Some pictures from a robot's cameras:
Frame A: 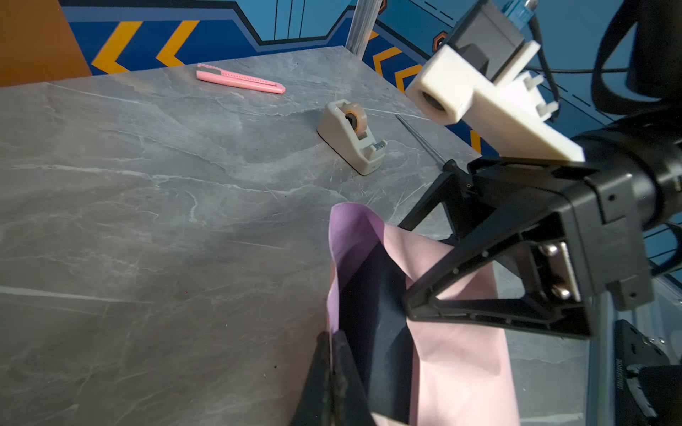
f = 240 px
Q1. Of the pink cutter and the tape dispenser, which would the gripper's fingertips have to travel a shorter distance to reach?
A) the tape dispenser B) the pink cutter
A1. A

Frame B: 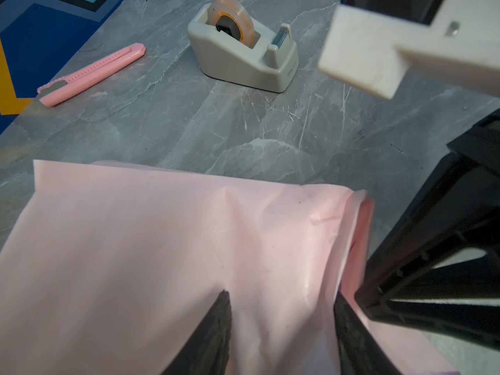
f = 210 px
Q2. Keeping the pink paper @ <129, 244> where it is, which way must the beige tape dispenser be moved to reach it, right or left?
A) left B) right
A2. A

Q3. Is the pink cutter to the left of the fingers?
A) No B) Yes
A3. B

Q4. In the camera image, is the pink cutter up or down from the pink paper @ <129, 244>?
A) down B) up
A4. B

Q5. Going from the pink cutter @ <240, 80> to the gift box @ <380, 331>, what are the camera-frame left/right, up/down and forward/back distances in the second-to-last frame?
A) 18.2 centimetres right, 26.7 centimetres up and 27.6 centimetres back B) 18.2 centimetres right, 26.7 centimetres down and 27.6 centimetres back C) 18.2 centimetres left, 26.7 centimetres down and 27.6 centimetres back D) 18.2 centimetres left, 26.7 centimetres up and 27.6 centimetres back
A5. B

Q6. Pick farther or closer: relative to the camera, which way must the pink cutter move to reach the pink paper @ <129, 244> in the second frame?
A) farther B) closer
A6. B

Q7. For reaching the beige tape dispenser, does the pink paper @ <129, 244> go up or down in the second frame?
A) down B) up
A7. B

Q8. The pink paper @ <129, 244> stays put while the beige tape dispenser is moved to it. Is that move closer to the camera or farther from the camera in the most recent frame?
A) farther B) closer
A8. B

